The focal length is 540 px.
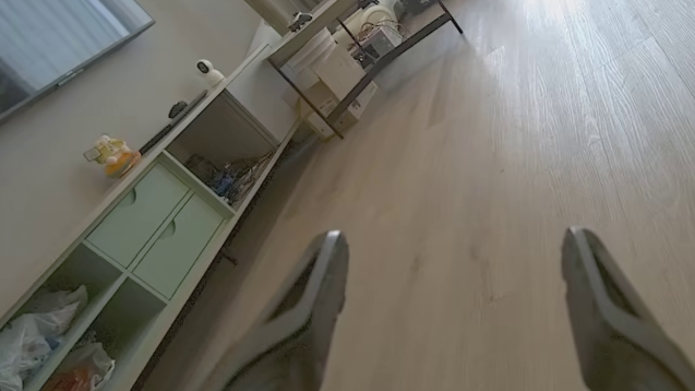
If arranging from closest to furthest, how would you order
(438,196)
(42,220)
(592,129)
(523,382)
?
(523,382) → (592,129) → (438,196) → (42,220)

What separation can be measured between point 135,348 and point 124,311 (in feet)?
0.592

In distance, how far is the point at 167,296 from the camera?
1.705 metres

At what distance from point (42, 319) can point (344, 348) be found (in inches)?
33.17

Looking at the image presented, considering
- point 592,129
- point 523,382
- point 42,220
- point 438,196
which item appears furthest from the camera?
point 42,220

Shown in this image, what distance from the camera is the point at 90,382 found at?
1.538 m

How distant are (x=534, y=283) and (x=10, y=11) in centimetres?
226.1

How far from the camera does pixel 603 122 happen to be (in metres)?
0.988

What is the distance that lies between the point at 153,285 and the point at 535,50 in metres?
1.296

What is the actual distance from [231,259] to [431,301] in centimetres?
123.4

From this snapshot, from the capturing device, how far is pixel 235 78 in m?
2.278

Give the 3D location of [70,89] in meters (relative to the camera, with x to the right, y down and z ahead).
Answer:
(-1.053, -0.418, 2.289)

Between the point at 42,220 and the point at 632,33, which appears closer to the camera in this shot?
the point at 632,33

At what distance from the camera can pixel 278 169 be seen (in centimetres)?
275.2

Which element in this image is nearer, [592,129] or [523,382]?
[523,382]

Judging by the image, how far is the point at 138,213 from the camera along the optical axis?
1760mm

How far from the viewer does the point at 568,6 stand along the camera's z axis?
1557mm

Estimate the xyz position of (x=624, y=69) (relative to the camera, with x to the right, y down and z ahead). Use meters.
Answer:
(0.592, -0.270, 1.067)

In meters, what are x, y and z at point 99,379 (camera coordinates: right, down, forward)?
(-0.619, 0.466, 1.551)

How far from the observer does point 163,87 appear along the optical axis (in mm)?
2573

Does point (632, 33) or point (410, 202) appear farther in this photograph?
point (410, 202)

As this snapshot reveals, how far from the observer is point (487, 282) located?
0.934m

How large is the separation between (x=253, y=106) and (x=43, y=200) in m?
0.774
